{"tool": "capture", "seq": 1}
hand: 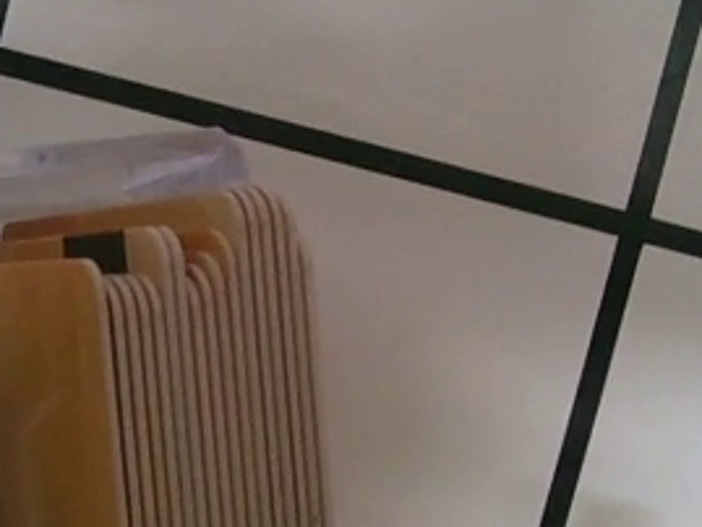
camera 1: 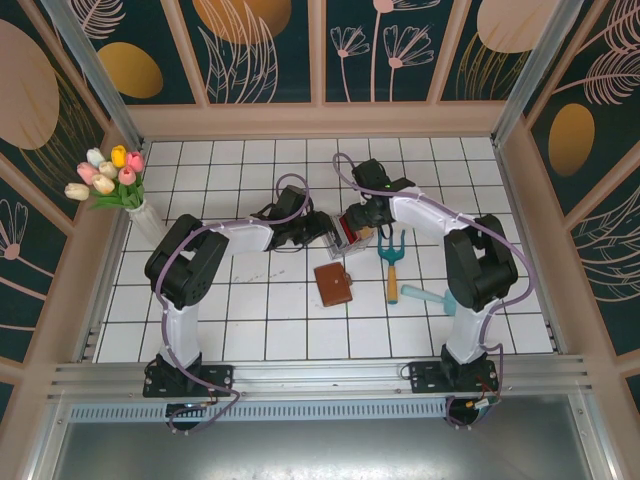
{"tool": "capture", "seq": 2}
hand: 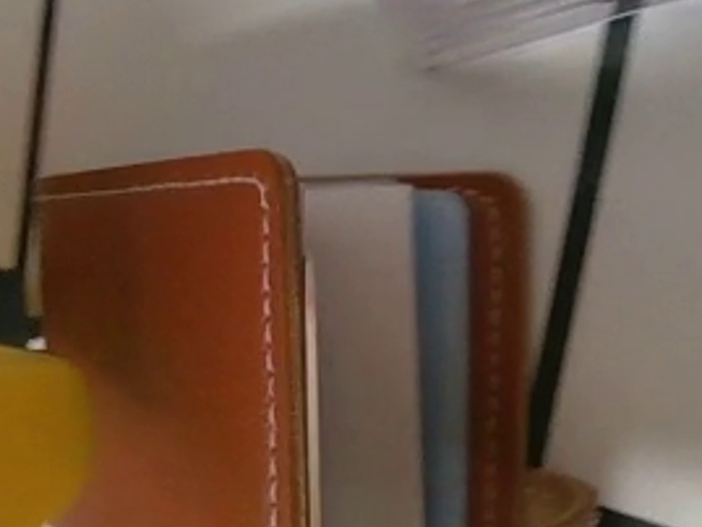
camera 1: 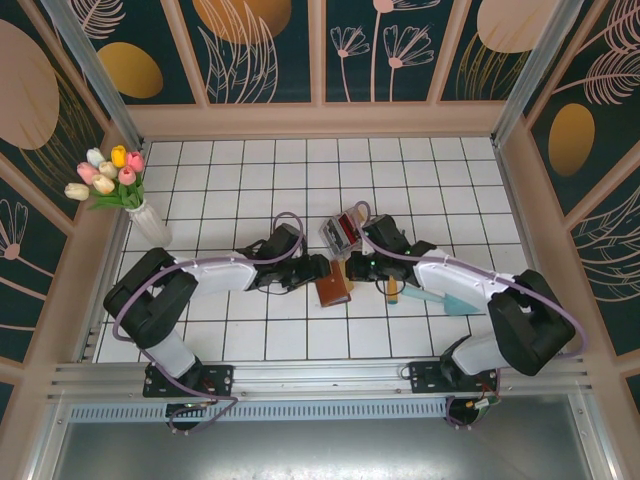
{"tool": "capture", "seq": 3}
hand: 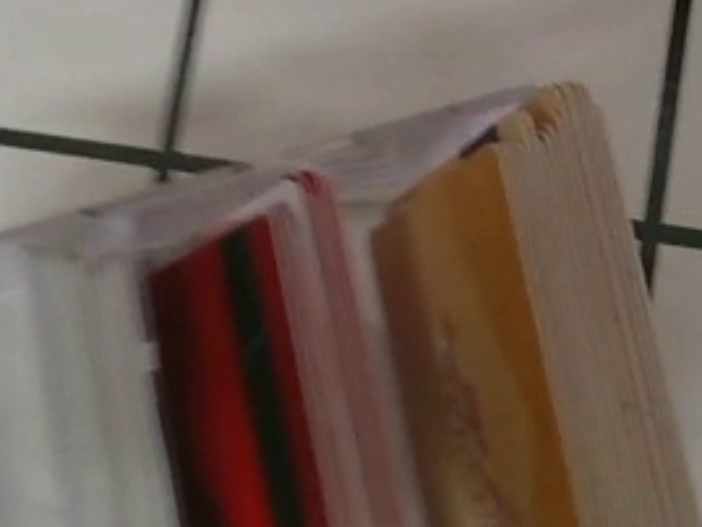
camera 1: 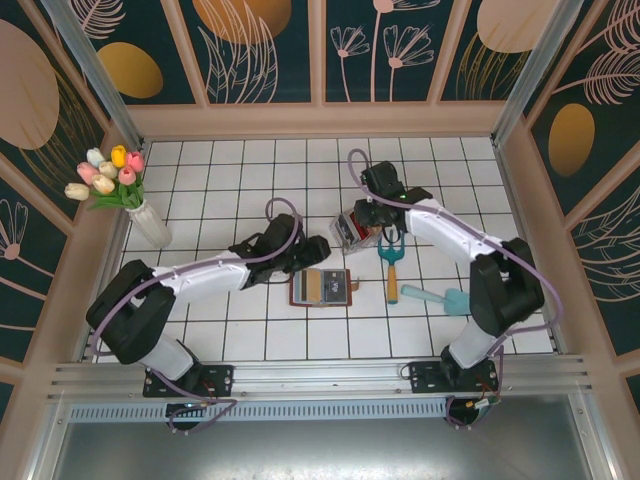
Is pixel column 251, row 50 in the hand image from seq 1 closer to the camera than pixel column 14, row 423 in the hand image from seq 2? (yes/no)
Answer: No
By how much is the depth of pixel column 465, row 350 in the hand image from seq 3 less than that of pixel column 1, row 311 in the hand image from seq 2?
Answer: 4.1 cm
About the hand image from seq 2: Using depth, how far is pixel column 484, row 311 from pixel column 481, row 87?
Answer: 3.1 cm
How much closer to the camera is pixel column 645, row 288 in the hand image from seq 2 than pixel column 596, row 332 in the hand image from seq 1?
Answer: 2.2 cm
